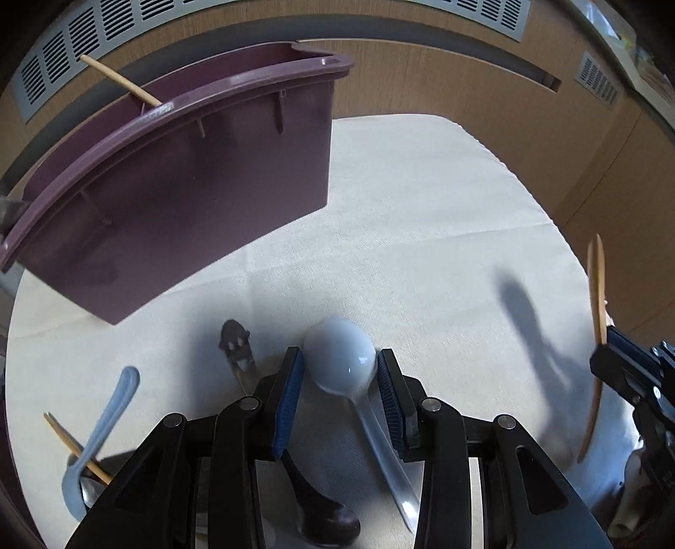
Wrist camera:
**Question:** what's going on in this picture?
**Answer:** a black gripper is reaching around the bowl of a pale spoon on a white-covered table, with other utensils and a purple bin nearby and a second gripper at the right.

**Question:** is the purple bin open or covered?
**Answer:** open, no lid on it

**Question:** Depth comparison between the point at (236, 338) and the purple utensil holder at (177, 181): which is farther?
**Answer:** The point at (236, 338)

**Question:** What's the camera's distance to the point at (551, 211)?
**Answer:** 63.1 centimeters

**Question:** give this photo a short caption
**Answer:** robot gripper picking up a spoon

